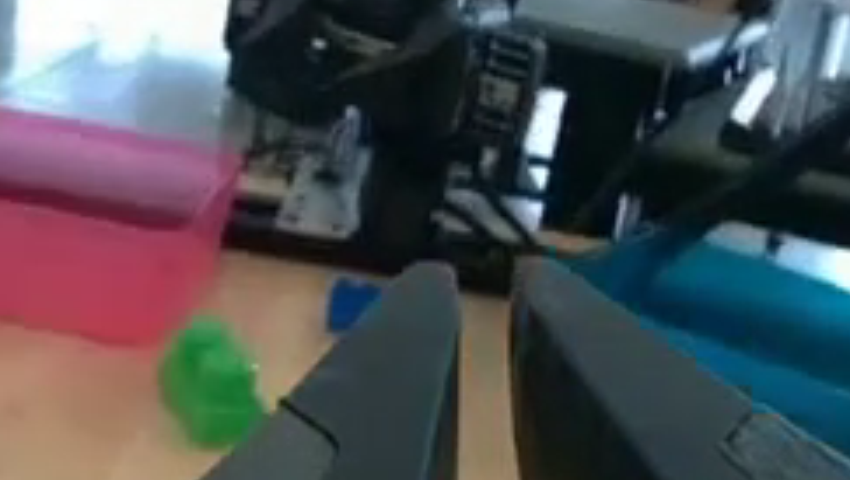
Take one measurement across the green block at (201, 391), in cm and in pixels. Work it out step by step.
Real size ≈ 4.4 cm
Opposite edges: (173, 410), (249, 359)
Size in the image = √((249 - 173)² + (410 - 359)²) = 92 px
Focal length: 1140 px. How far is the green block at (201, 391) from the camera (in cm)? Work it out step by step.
Distance from the camera = focal length · real size / size in the image = 1140 · 4.4 / 92 = 54.5 cm
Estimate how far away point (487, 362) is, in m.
0.655
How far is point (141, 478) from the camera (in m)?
0.474
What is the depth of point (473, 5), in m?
0.644
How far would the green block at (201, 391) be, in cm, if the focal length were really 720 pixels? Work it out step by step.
Distance from the camera = focal length · real size / size in the image = 720 · 4.4 / 92 = 34.4 cm
